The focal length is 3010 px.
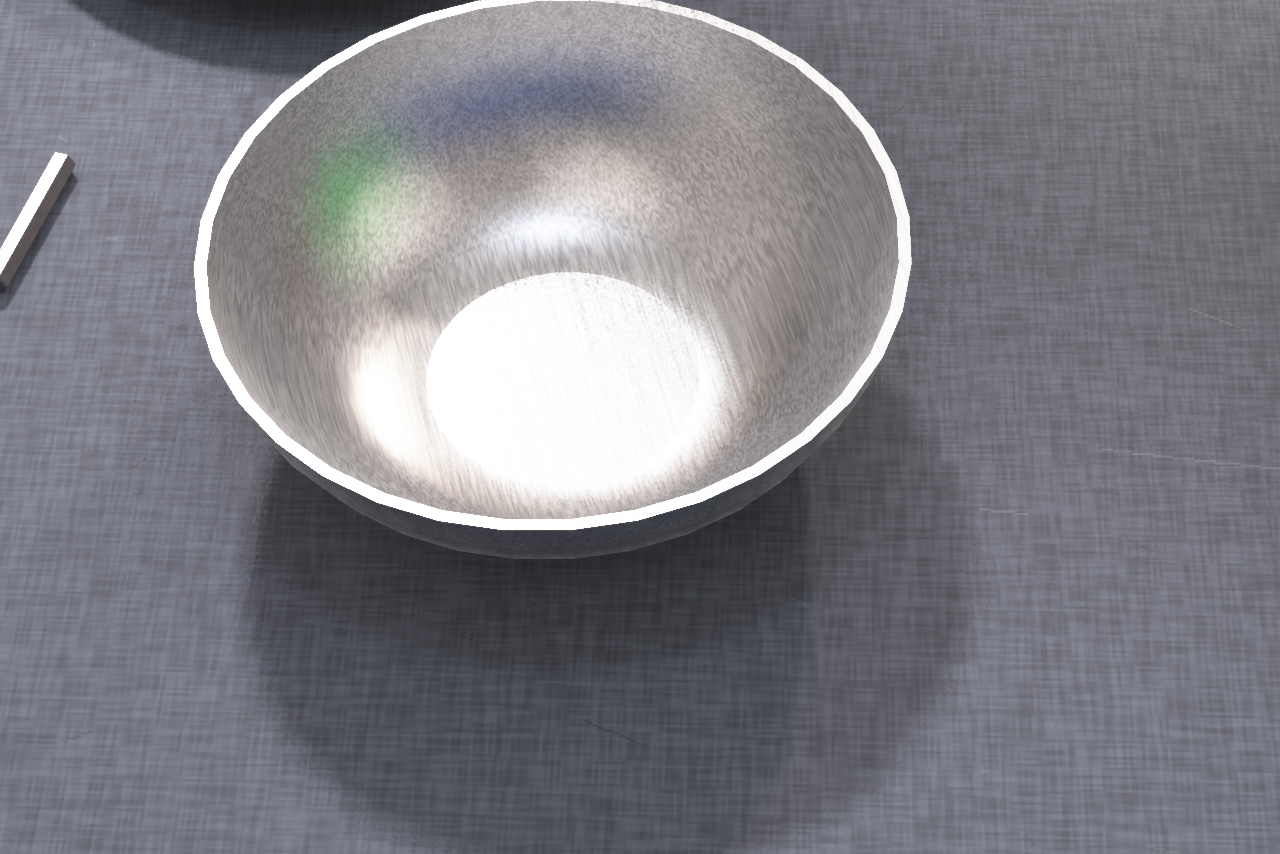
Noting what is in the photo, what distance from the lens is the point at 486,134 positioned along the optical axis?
78.7 centimetres

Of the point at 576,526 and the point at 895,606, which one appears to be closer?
the point at 576,526

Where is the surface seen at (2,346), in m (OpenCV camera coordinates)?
(-0.165, -0.021, 0.778)

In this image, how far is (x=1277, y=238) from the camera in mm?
788

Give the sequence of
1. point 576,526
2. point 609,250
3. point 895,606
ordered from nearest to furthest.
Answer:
point 576,526 < point 895,606 < point 609,250

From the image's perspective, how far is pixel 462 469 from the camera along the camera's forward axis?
29.25 inches

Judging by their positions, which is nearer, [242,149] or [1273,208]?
[242,149]

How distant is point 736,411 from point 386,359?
3.57 inches

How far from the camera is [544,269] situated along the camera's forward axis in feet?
2.57

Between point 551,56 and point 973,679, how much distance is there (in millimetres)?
201

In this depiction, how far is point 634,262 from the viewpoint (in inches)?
30.82

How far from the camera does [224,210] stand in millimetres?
735

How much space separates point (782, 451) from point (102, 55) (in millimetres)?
269

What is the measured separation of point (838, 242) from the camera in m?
0.75

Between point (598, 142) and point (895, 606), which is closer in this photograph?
point (895, 606)

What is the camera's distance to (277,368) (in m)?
0.74

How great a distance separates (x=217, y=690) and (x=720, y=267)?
0.564ft

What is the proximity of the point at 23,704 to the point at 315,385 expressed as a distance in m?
0.11

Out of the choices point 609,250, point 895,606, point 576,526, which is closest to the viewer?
point 576,526

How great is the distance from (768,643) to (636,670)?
0.03 meters

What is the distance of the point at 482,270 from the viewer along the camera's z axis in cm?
78.3

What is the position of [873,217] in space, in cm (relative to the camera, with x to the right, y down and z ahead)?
(5.7, -5.2, 73.9)

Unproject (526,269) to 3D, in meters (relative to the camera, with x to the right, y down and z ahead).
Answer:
(-0.030, -0.041, 0.783)
